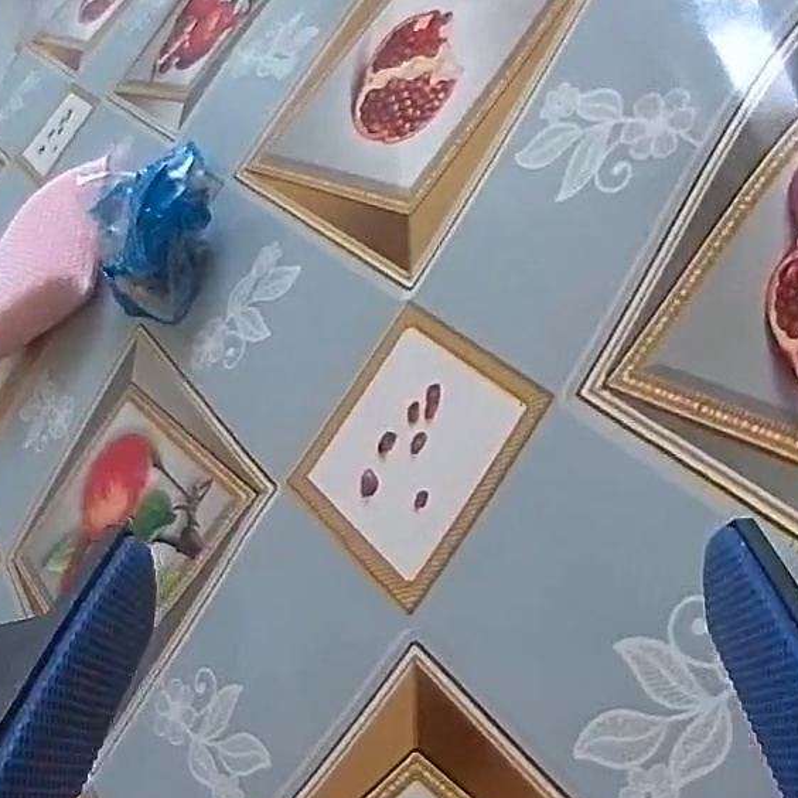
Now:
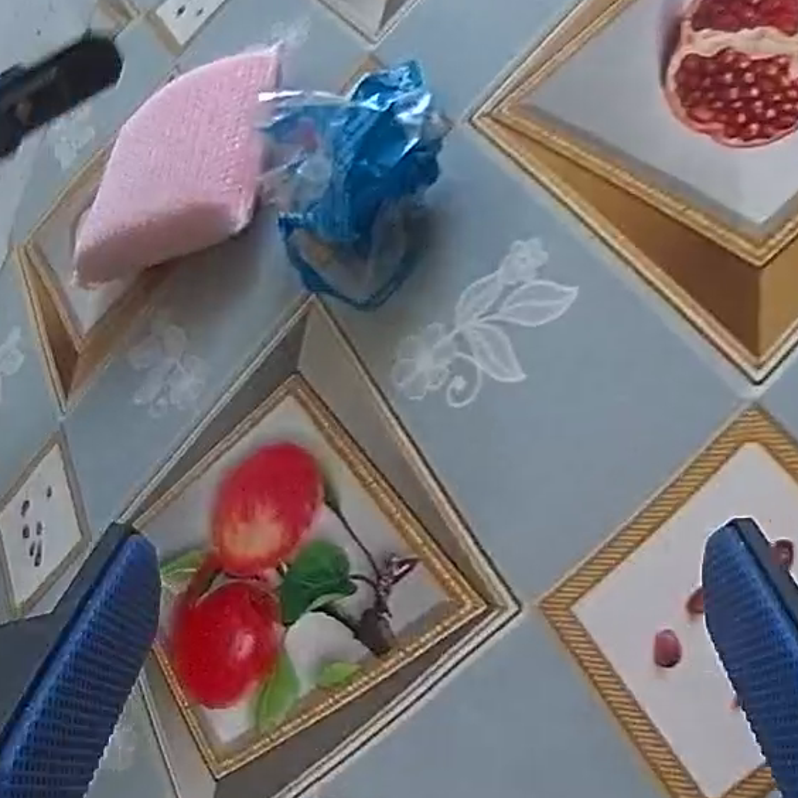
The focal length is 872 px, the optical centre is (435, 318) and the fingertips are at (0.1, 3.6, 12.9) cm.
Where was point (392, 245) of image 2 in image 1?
[183, 272]
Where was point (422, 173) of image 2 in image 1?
[195, 214]
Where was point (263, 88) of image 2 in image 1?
[96, 188]
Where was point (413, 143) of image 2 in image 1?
[182, 191]
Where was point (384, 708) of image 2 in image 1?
[198, 594]
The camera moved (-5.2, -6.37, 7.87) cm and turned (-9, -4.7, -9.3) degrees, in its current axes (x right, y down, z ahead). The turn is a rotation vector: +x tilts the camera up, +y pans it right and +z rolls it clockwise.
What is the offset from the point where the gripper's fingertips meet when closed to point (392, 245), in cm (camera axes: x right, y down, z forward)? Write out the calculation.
Same point in image 1: (183, 272)
Lens distortion: small
Corrected for the turn = (183, 272) rotated by (9, 4.7, 9.3) degrees = (275, 100)
Disparity in y = 100 - 245 = -145 px
Pixels from centre = 100 - 318 = -218 px
Depth = (focal length * move down - pixels from centre * move ahead) / disparity = (872 * (-6.37) - (-218) * 7.87) / (-145) = (-5554.64 - (-1715.66)) / (-145) = -3838.98 / (-145) = 26.5 cm
Right of the camera = (x - centre x) * depth / focal length = (392 - 435) * 26.5 / 872 = -1.3 cm
Down from the camera = (y - centre y) * depth / focal length = (245 - 318) * 26.5 / 872 = -2.2 cm
From the fingertips = (right, down, depth) - fingertips = (-1.3, -2.2, 26.5) - (0.1, 3.6, 12.9) = (-1.4, -5.8, 13.6) cm
Between the fingers? no
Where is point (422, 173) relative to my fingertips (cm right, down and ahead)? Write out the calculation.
Same point in image 1: (195, 214)
Lens distortion: small
Corrected for the turn = (195, 214) rotated by (9, 4.7, 9.3) degrees = (295, 42)
Disparity in y = 42 - 173 = -131 px
Pixels from centre = 42 - 318 = -276 px
Depth = (focal length * move down - pixels from centre * move ahead) / disparity = (872 * (-6.37) - (-276) * 7.87) / (-131) = (-5554.64 - (-2172.12)) / (-131) = -3382.52 / (-131) = 25.8 cm
Right of the camera = (x - centre x) * depth / focal length = (422 - 435) * 25.8 / 872 = -0.4 cm
Down from the camera = (y - centre y) * depth / focal length = (173 - 318) * 25.8 / 872 = -4.3 cm
From the fingertips = (right, down, depth) - fingertips = (-0.4, -4.3, 25.8) - (0.1, 3.6, 12.9) = (-0.5, -7.9, 12.9) cm
Between the fingers? no
